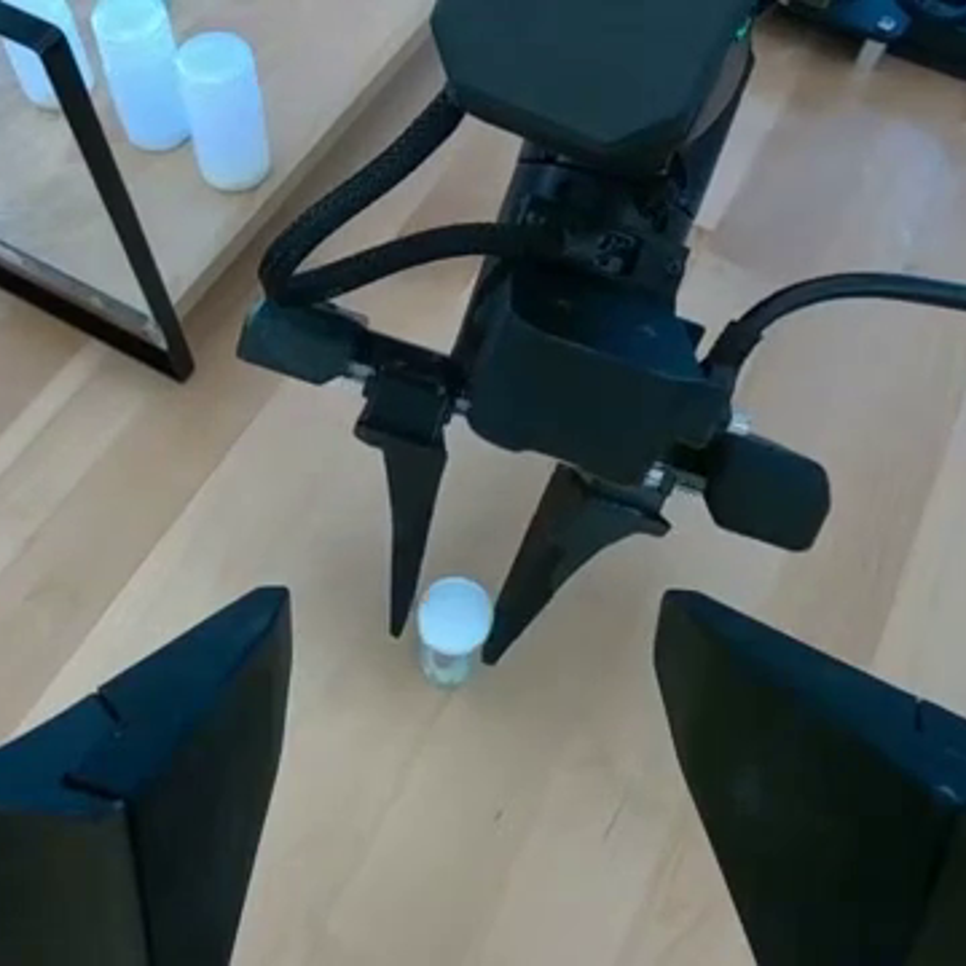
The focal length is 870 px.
Query: Would a 11 millimetres slot accommodate the white cap seen at [454, 615] widthwise?
Result: No.
Query: How far does the white cap seen at [454, 615] lie from the point of view of this shot in mm? Answer in a sentence.
Result: The white cap seen at [454, 615] appears at a camera distance of 297 millimetres.
